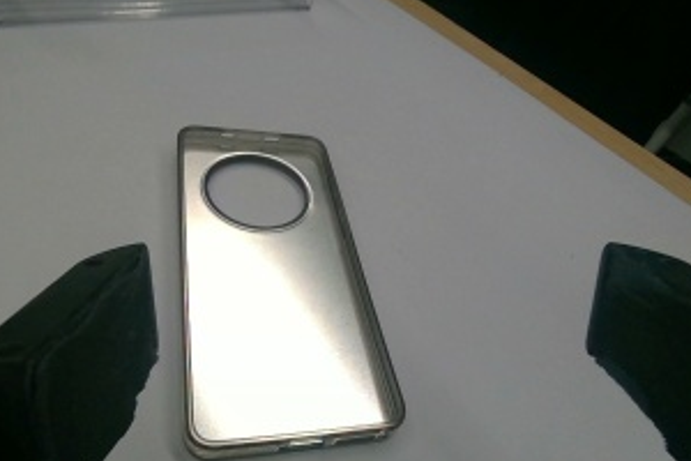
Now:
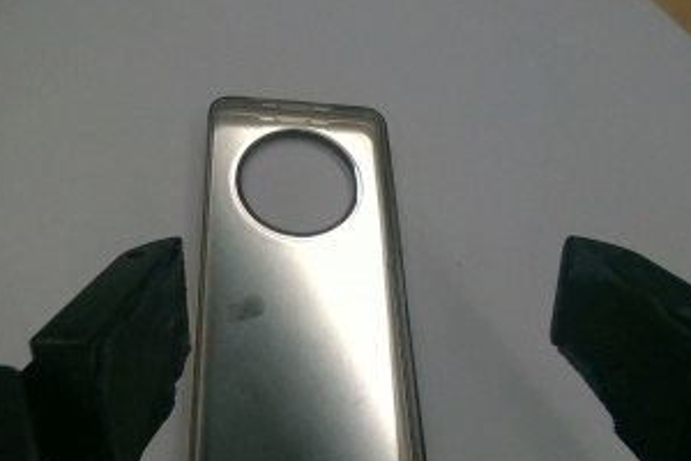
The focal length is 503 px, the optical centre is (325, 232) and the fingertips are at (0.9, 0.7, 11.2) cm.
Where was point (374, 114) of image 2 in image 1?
[315, 141]
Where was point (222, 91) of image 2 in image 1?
[186, 124]
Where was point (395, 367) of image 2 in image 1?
[360, 323]
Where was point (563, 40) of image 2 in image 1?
[453, 104]
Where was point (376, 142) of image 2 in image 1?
[320, 165]
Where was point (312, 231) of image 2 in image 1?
[274, 225]
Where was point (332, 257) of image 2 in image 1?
[293, 244]
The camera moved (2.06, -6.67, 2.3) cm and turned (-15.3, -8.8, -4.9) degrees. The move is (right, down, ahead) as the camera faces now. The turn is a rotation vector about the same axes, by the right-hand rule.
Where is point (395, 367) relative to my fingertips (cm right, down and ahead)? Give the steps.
Same point in image 1: (360, 323)
Lens distortion: small
With the camera's turn undone = (360, 323) rotated by (15.3, 8.8, 4.9) degrees = (436, 194)
Shift in y = 194 - 367 = -173 px
Pixels from centre = 194 - 232 = -38 px
Depth = (focal length · move down - pixels from centre · move ahead) / shift = (503 · (-6.67) - (-38) · 2.3) / (-173) = (-3355.01 - (-87.4)) / (-173) = -3267.61 / (-173) = 18.9 cm
Right of the camera = (x - centre x) · depth / focal length = (395 - 325) · 18.9 / 503 = 2.6 cm
Down from the camera = (y - centre y) · depth / focal length = (367 - 232) · 18.9 / 503 = 5.1 cm
From the fingertips = (right, down, depth) - fingertips = (2.6, 5.1, 18.9) - (0.9, 0.7, 11.2) = (1.7, 4.4, 7.7) cm
If I closed now, would that point be between the fingertips? no
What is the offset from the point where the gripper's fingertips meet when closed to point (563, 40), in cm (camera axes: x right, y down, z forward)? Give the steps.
Same point in image 1: (453, 104)
Lens distortion: small
With the camera's turn undone = (453, 104) rotated by (15.3, 8.8, 4.9) degrees = (579, -49)
Shift in y = -49 - 40 = -89 px
Pixels from centre = -49 - 232 = -281 px
Depth = (focal length · move down - pixels from centre · move ahead) / shift = (503 · (-6.67) - (-281) · 2.3) / (-89) = (-3355.01 - (-646.3)) / (-89) = -2708.71 / (-89) = 30.4 cm
Right of the camera ≈ 14.5 cm
Down from the camera ≈ -11.7 cm
From the fingertips = (right, down, depth) - fingertips = (14.5, -11.7, 30.4) - (0.9, 0.7, 11.2) = (13.6, -12.4, 19.2) cm
If I closed now, would that point be between the fingertips? no
